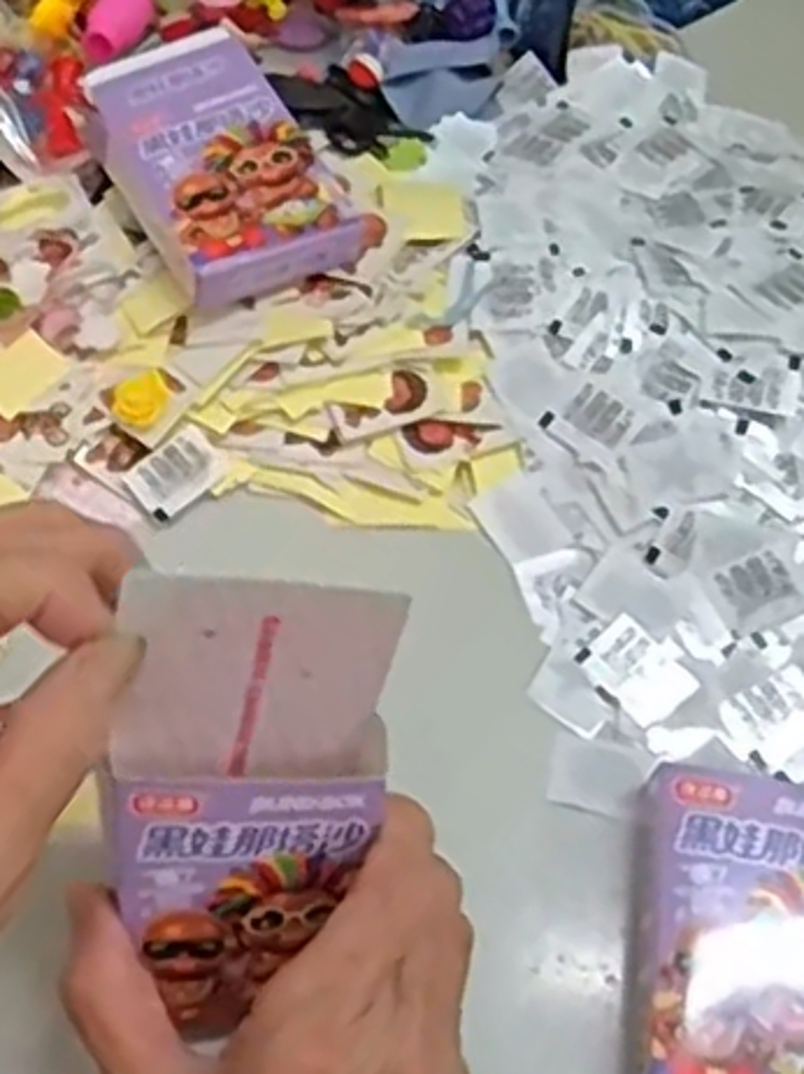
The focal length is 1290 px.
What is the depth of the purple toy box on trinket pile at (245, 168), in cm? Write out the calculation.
Edge pixels: (142, 51), (291, 284)
Physical span ≈ 10.6 cm
Span in the image = √((291 − 142)² + (284 − 51)²) = 277 px
Distance from the camera = focal length × physical span ÷ span in the image = 1290 × 10.6 ÷ 277 = 49.4 cm
